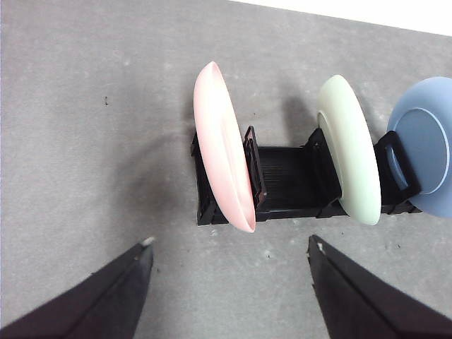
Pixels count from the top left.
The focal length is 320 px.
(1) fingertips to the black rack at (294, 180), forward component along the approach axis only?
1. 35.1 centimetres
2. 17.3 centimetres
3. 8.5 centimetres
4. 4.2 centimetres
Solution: 1.
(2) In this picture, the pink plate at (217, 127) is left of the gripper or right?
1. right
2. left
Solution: 2.
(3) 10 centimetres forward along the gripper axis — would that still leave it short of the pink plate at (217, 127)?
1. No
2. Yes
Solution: 2.
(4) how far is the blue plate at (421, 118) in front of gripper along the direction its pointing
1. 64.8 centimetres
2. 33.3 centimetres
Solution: 2.
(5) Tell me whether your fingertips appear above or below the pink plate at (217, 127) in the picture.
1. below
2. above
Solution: 1.
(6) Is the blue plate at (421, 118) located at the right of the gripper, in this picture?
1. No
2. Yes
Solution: 2.
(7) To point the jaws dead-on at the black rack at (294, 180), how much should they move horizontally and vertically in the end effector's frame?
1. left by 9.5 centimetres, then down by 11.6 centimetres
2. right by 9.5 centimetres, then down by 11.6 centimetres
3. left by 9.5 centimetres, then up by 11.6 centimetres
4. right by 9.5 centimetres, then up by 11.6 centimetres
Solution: 2.
